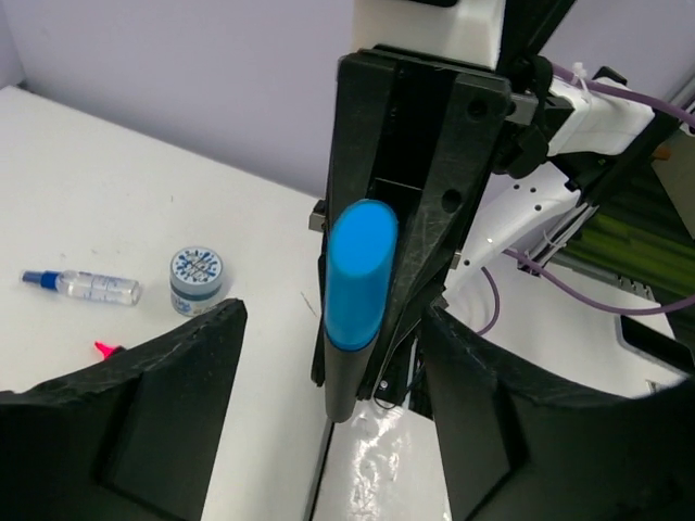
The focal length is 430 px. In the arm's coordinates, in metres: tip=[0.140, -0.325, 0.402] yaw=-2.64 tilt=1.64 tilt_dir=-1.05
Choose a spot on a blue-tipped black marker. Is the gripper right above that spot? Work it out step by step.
Blue-tipped black marker: at (363, 238)
Going straight down, the gripper lands at: (320, 335)
Offset right in the picture ≈ -0.003 m
Offset up in the picture ≈ -0.016 m (measured parallel to the ground, though from here the point appears above the landing spot)
Picture right, in the arm's axes = (cos(yaw), sin(yaw)) = (cos(-2.64), sin(-2.64)) = (-0.877, -0.481)
Picture up, in the arm's axes = (-sin(yaw), cos(yaw)) = (0.481, -0.877)
Move = offset right · picture right + offset up · picture up = -0.003 · (-0.877, -0.481) + (-0.016) · (0.481, -0.877) = (-0.005, 0.015) m
New position = tip + move = (0.140, -0.325) + (-0.005, 0.015) = (0.135, -0.310) m
Length of the move = √((-0.005)² + 0.015²) = 0.016 m
Lined up (within 0.02 m)? 0.016 < 0.02, so yes
